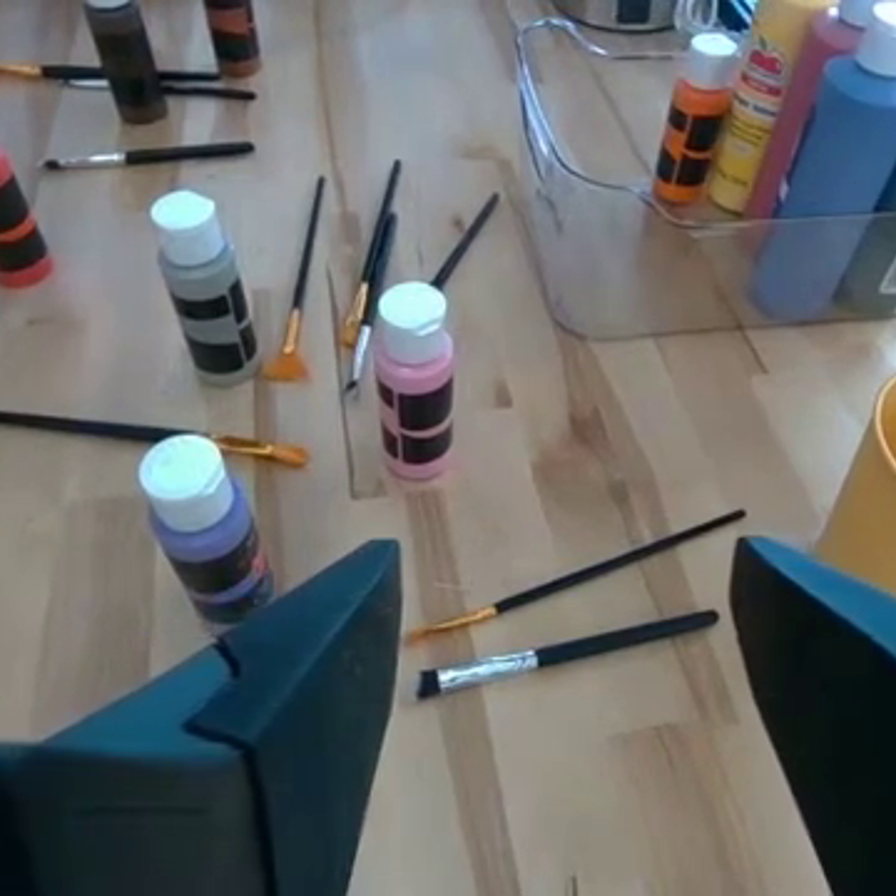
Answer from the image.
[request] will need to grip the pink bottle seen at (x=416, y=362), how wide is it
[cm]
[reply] The pink bottle seen at (x=416, y=362): about 3.1 cm.
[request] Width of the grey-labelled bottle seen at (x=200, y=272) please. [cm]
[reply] The grey-labelled bottle seen at (x=200, y=272): about 3.1 cm.
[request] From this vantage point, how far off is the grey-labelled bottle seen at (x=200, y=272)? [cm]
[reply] It's about 36.1 cm away.
